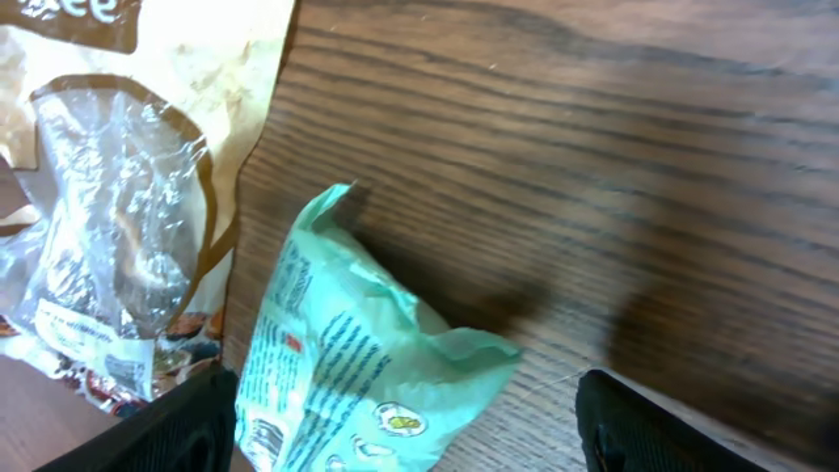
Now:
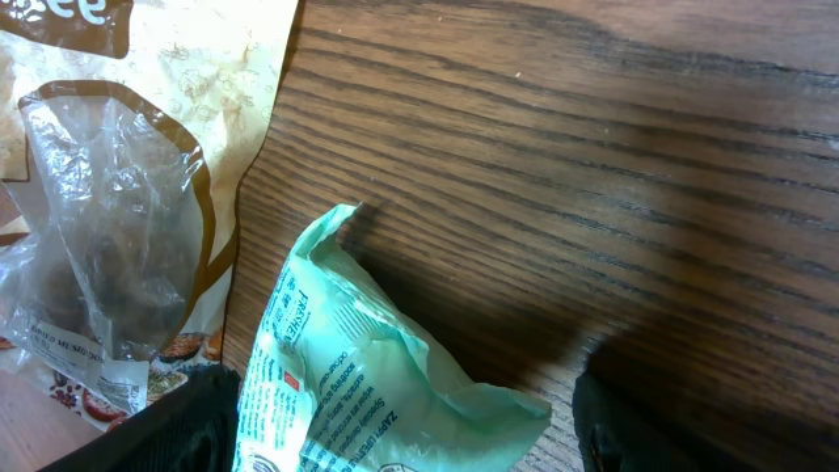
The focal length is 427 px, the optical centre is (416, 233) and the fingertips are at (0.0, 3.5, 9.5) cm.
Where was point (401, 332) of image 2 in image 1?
[392, 290]
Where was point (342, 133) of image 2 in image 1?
[336, 121]
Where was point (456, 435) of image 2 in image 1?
[441, 372]
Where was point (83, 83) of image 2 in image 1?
[92, 77]
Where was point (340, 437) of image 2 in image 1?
[340, 383]
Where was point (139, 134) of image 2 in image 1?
[147, 124]
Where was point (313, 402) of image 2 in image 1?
[314, 357]
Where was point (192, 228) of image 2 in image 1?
[195, 212]
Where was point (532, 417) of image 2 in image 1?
[506, 357]
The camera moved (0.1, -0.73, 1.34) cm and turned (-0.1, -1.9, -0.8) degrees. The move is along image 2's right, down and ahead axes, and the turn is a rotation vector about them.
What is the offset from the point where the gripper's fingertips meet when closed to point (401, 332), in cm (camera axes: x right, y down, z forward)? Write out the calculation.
In image 1: (392, 290)
Lens distortion: small
Without the rotation = (392, 290) rotated by (0.1, 1.9, 0.8) degrees = (405, 289)
Disparity in y = 289 - 332 = -43 px
Pixels from centre = 289 - 233 = 56 px
Depth = (focal length * move down - pixels from centre * move ahead) / disparity = (427 * (-0.73) - 56 * 1.34) / (-43) = (-311.71 - 75.04) / (-43) = -386.75 / (-43) = 9.0 cm
Right of the camera = (x - centre x) * depth / focal length = (401 - 416) * 9.0 / 427 = -0.3 cm
Down from the camera = (y - centre y) * depth / focal length = (332 - 233) * 9.0 / 427 = 2.1 cm
From the fingertips = (right, down, depth) - fingertips = (-0.3, 2.1, 9.0) - (0.0, 3.5, 9.5) = (-0.3, -1.4, -0.5) cm
Would the fingertips close on that exact spot? maybe
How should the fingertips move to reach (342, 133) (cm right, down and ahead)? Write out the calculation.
In image 1: (336, 121)
Lens distortion: small
Without the rotation = (336, 121) rotated by (0.1, 1.9, 0.8) degrees = (352, 120)
Disparity in y = 120 - 133 = -13 px
Pixels from centre = 120 - 233 = -113 px
Depth = (focal length * move down - pixels from centre * move ahead) / disparity = (427 * (-0.73) - (-113) * 1.34) / (-13) = (-311.71 - (-151.42)) / (-13) = -160.29 / (-13) = 12.3 cm
Right of the camera = (x - centre x) * depth / focal length = (342 - 416) * 12.3 / 427 = -2.1 cm
Down from the camera = (y - centre y) * depth / focal length = (133 - 233) * 12.3 / 427 = -2.9 cm
From the fingertips = (right, down, depth) - fingertips = (-2.1, -2.9, 12.3) - (0.0, 3.5, 9.5) = (-2.1, -6.4, 2.8) cm
Would the fingertips close on that exact spot? no
